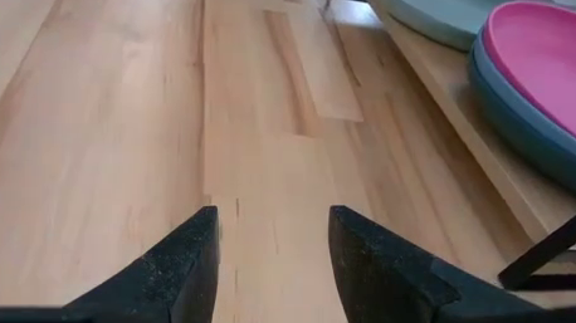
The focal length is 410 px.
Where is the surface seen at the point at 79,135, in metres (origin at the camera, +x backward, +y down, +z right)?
(-0.250, -0.017, -0.135)

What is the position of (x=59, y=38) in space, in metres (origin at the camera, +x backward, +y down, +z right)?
(-0.313, -0.102, -0.188)

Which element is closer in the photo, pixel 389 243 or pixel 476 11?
pixel 389 243

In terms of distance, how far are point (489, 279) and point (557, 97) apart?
16.2 cm

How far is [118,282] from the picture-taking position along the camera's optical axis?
2.53 inches

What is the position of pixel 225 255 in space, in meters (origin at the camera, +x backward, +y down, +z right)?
(-0.225, 0.052, -0.035)

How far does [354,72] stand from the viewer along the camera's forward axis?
1.333 ft

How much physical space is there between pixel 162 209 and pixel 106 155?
5.4 cm

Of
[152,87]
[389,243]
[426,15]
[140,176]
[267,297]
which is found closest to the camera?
[389,243]

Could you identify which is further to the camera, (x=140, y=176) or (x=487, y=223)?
(x=487, y=223)

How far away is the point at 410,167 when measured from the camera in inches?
12.89

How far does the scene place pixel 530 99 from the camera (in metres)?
0.260

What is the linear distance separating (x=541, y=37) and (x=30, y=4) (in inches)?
17.43

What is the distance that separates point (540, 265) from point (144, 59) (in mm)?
308

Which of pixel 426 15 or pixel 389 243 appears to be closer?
pixel 389 243

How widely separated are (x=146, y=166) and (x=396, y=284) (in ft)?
0.689

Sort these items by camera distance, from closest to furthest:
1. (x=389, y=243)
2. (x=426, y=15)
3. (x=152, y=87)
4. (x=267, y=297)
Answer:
1. (x=389, y=243)
2. (x=267, y=297)
3. (x=152, y=87)
4. (x=426, y=15)

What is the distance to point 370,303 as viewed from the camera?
0.268 ft

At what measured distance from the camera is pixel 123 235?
213 millimetres

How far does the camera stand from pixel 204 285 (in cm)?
8.3

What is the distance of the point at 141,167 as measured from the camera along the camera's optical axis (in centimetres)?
24.8

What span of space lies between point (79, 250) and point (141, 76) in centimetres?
15.9

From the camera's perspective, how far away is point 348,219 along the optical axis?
96 mm
